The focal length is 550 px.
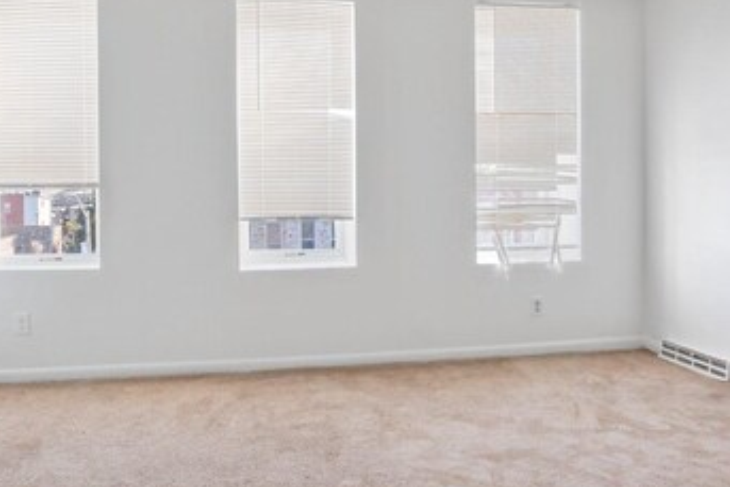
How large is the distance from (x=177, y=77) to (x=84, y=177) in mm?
844

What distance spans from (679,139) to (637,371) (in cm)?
152

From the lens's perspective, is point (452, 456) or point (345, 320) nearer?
point (452, 456)

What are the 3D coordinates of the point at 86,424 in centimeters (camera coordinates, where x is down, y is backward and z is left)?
(91, -273, 142)

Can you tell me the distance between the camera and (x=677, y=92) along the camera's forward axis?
3.86 m

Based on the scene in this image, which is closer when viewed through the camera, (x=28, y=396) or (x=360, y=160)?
(x=28, y=396)

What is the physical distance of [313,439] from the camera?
8.89ft

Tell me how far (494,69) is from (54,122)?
2.89m

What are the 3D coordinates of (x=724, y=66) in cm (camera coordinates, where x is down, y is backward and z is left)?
(-108, -353, -210)

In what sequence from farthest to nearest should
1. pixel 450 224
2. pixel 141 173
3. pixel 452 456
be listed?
pixel 450 224 > pixel 141 173 > pixel 452 456

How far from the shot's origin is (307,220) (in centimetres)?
364

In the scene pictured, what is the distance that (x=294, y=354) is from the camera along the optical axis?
3636mm

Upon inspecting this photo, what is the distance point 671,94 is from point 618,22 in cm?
63

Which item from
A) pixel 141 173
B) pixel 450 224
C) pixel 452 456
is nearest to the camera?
pixel 452 456

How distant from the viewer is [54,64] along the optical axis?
3.05 metres

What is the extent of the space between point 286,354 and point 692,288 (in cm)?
264

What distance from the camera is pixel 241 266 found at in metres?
3.52

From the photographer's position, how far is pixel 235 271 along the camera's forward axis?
347 cm

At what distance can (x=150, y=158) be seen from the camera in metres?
3.26

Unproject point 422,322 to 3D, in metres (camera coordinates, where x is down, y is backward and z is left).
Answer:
(0.51, -3.86, -0.35)

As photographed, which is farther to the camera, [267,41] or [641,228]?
[641,228]

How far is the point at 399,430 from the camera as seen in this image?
2851 millimetres

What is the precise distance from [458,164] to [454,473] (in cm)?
201
